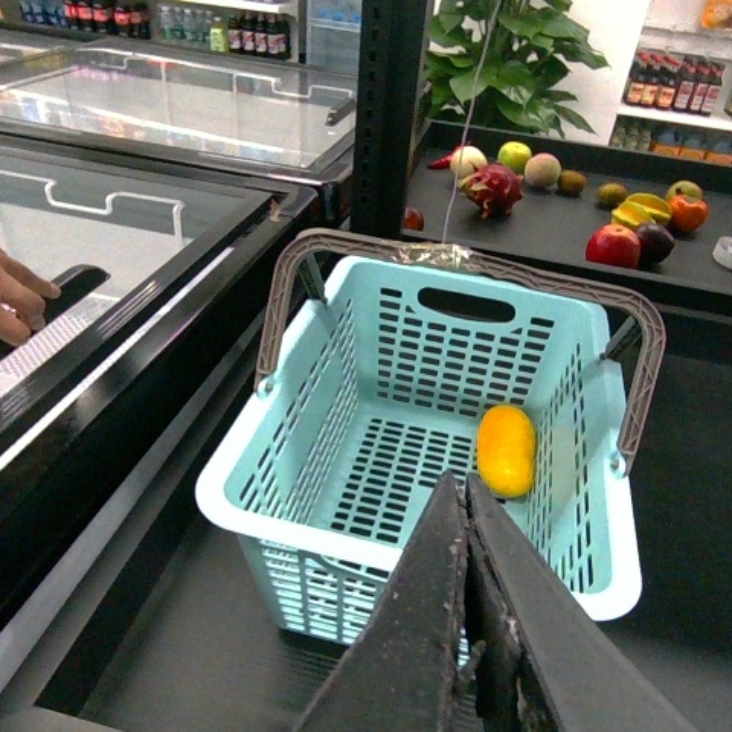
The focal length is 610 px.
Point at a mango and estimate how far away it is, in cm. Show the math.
Pixel: (504, 449)
Opposite edges: (476, 451), (536, 451)
Size in the image = 536 - 476 = 60 px
Real size: about 6.3 cm
Distance from the camera = focal length * real size / size in the image = 610 * 6.3 / 60 = 64.0 cm
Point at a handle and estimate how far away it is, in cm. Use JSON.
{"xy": [642, 369], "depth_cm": 42.2}
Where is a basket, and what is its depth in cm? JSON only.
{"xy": [365, 505], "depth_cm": 63.4}
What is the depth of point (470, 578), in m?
0.083
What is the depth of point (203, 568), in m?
0.557
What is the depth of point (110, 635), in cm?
48.0
